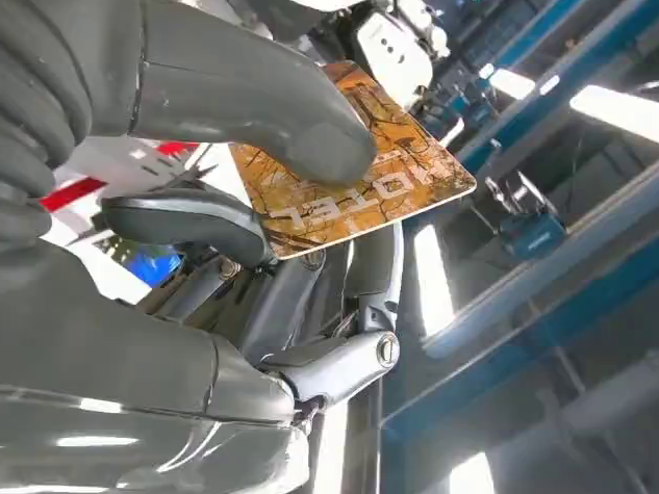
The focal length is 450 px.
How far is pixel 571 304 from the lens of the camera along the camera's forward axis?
2.076 metres

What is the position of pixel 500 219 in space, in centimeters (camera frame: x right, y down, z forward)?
(92.0, -14.6, 236.4)

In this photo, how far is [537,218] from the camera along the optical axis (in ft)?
7.114

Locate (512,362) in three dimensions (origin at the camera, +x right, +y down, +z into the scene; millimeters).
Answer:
(964, 608, 2295)

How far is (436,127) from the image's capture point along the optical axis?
7.401 ft

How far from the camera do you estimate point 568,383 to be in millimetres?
2098

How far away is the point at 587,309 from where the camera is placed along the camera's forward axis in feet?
6.789

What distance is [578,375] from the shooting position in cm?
207.9

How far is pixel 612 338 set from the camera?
2027 millimetres

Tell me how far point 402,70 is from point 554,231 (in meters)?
1.070

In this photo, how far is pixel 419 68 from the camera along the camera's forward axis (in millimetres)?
2050

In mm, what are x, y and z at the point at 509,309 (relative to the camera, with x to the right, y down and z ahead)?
(1067, 370, 2592)

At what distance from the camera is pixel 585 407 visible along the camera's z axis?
6.448 feet
